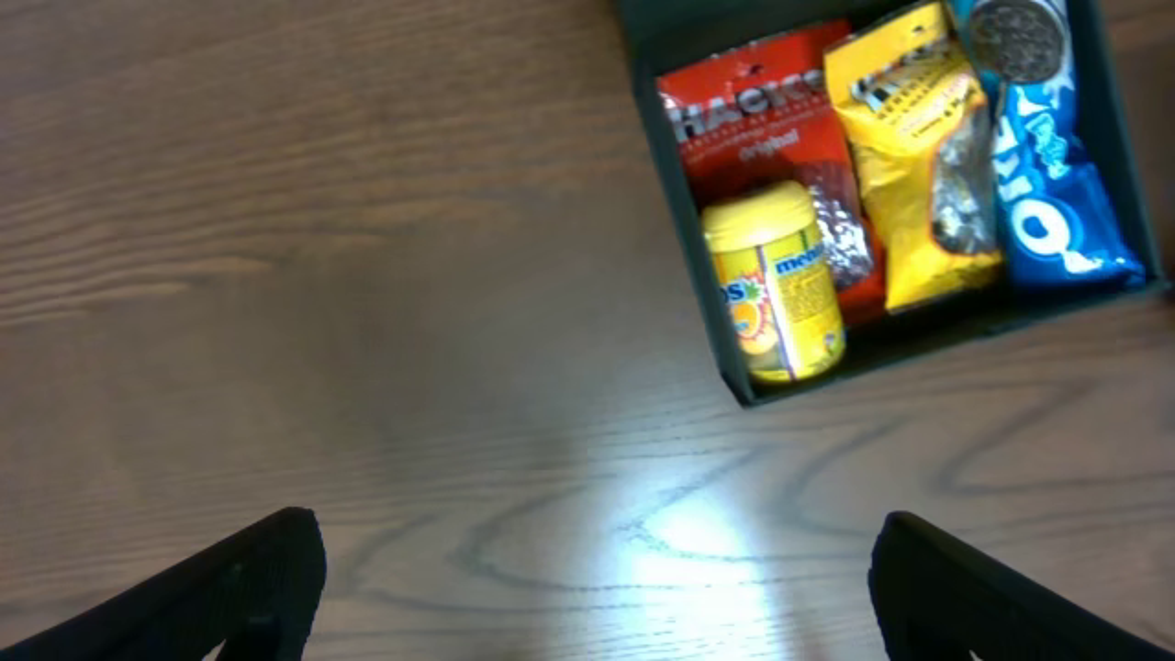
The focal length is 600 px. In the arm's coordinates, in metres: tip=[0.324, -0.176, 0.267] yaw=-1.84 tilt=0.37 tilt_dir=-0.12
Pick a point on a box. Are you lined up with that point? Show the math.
Box: pixel (680, 30)
Going straight down, the gripper lands at: (615, 344)
Offset right in the image: about 0.029 m
Offset up in the image: about 0.157 m
Image right, in the arm's axes = (cos(yaw), sin(yaw)) = (cos(-1.84), sin(-1.84)) = (-0.266, -0.964)
Image up, in the arm's axes = (-sin(yaw), cos(yaw)) = (0.964, -0.266)
Move = offset right * image right + offset up * image up = 0.029 * (-0.266, -0.964) + 0.157 * (0.964, -0.266) = (0.144, -0.070) m
New position = tip + move = (0.324, -0.176) + (0.144, -0.070) = (0.468, -0.246) m
Length of the move = sqrt(0.144^2 + (-0.070)^2) = 0.160 m
Lined up (within 0.02 m)? 0.160 >= 0.02, so no
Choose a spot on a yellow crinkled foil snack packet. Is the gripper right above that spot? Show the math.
Yellow crinkled foil snack packet: pixel (907, 98)
Going straight down, the gripper lands at: (615, 344)
Offset right in the image: about 0.145 m
Offset up in the image: about 0.133 m
Image right, in the arm's axes = (cos(yaw), sin(yaw)) = (cos(-1.84), sin(-1.84)) = (-0.266, -0.964)
Image up, in the arm's axes = (-sin(yaw), cos(yaw)) = (0.964, -0.266)
Move = offset right * image right + offset up * image up = 0.145 * (-0.266, -0.964) + 0.133 * (0.964, -0.266) = (0.090, -0.175) m
New position = tip + move = (0.324, -0.176) + (0.090, -0.175) = (0.414, -0.351) m
Length of the move = sqrt(0.090^2 + (-0.175)^2) = 0.197 m
Lined up (within 0.02 m)? 0.197 >= 0.02, so no
